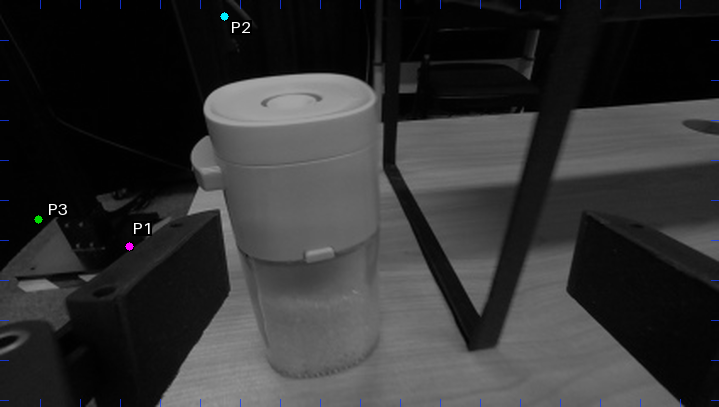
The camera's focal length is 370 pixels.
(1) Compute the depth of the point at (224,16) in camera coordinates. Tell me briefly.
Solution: Looks like 42.4 inches.
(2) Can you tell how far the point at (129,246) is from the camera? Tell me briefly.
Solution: Roughly 45.0 inches from the viewpoint.
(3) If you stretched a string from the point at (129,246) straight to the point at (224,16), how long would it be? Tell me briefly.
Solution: ~30.0 inches
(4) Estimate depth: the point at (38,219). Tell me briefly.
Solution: 44.3 inches or so.
